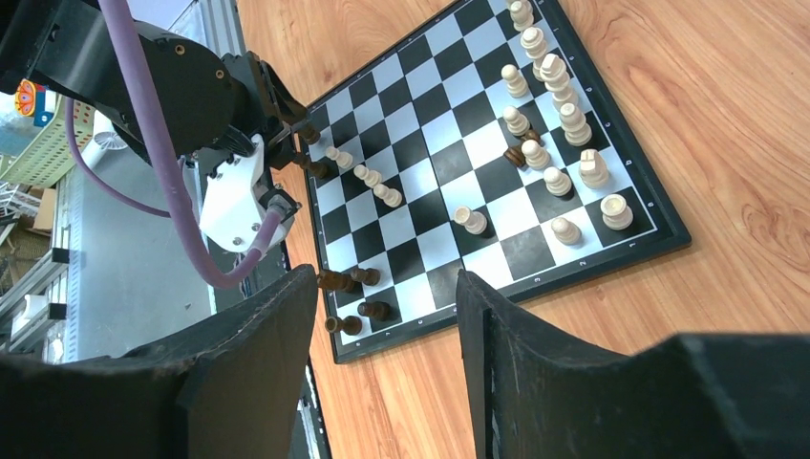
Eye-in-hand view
Question: how much distance between gripper fingers and the board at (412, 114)
Answer: Approximately 259 mm.

Question: Fingertips to the dark pawn at (350, 325): how far?
Answer: Approximately 211 mm.

